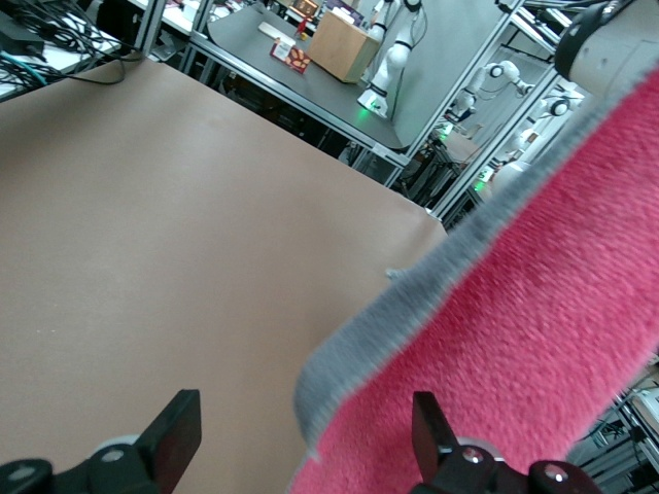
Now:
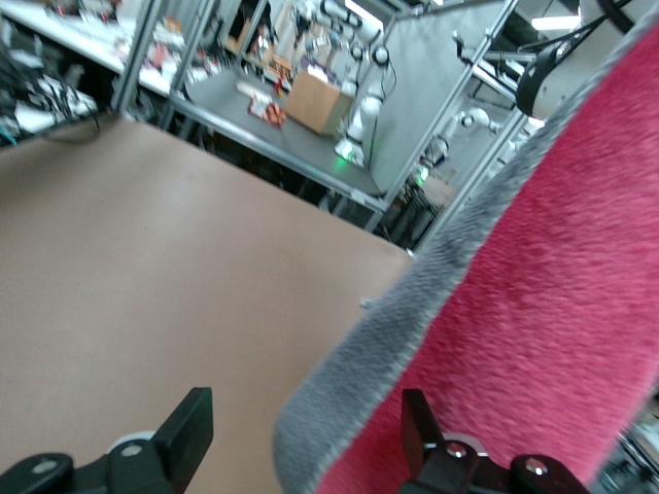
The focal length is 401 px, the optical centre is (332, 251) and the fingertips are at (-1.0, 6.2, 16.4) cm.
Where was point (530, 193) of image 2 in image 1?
[559, 185]
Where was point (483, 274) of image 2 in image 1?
[506, 256]
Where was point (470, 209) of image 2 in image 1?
[500, 192]
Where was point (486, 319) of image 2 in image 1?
[504, 295]
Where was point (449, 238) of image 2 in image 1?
[479, 217]
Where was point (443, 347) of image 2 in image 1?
[460, 320]
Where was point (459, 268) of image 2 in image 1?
[483, 241]
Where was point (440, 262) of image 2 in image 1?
[468, 237]
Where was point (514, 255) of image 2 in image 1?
[537, 240]
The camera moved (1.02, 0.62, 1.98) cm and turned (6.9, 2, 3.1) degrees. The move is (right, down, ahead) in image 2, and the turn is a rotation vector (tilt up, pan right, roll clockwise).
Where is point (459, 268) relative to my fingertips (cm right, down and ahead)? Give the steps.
Same point in image 1: (483, 241)
Lens distortion: small
Without the rotation = (483, 241) rotated by (-6.9, -2, -3.1) degrees = (468, 281)
Disparity in y = 281 − 268 = 13 px
Pixels from centre = 281 − 251 = 30 px
Depth = (focal length × move down − pixels from centre × move ahead) ÷ disparity = (401 × 0.62 − 30 × 1.98) ÷ 13 = (248.62 − 59.4) ÷ 13 = 189.22 ÷ 13 = 14.6 cm
Right of the camera = (x − centre x) × depth ÷ focal length = (459 − 332) × 14.6 ÷ 401 = 4.6 cm
Down from the camera = (y − centre y) × depth ÷ focal length = (268 − 251) × 14.6 ÷ 401 = 0.6 cm
Offset = (right, down, depth) − fingertips = (4.6, 0.6, 14.6) − (-1.0, 6.2, 16.4) = (5.6, -5.6, -1.8) cm
Would closing now pinch that exact spot? no
